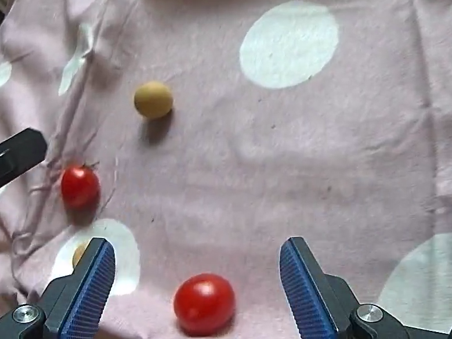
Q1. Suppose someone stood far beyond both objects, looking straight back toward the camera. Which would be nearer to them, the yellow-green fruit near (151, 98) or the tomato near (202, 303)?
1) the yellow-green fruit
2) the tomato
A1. 1) the yellow-green fruit

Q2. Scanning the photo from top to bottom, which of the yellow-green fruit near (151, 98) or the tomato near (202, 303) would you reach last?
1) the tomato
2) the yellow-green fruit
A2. 1) the tomato

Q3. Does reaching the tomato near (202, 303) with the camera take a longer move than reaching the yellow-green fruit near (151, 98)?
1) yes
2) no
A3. 2) no

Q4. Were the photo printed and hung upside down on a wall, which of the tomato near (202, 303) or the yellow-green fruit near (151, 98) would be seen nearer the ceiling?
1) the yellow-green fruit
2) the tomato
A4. 2) the tomato

